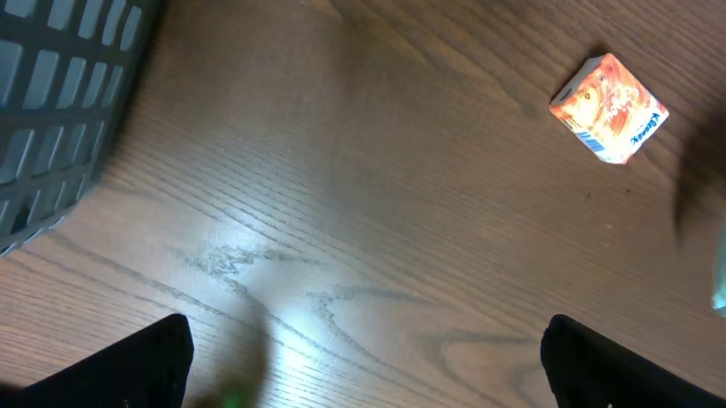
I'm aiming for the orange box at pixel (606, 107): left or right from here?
right
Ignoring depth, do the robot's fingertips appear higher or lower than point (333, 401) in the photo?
higher
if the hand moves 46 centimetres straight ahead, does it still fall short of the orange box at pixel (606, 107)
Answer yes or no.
no
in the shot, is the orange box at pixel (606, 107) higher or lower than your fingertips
higher
